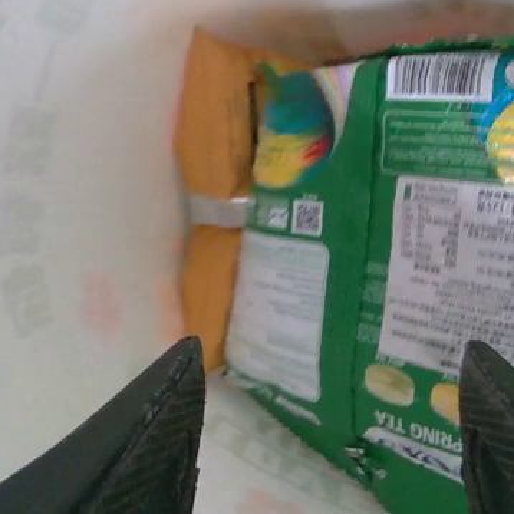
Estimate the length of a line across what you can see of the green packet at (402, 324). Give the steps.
Physical span ≈ 15.8 cm
Endpoints: (379, 497), (441, 43)
Span in pixels = √((441 − 379)² + (497 − 43)²) = 458 px
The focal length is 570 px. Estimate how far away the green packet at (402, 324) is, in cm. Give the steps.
Depth = focal length × physical span / span in pixels = 570 × 15.8 / 458 = 19.7 cm
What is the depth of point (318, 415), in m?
0.205
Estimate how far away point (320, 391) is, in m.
0.202
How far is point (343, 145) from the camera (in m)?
0.199
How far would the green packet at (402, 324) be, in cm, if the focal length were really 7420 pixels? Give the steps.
Depth = focal length × physical span / span in pixels = 7420 × 15.8 / 458 = 256.0 cm
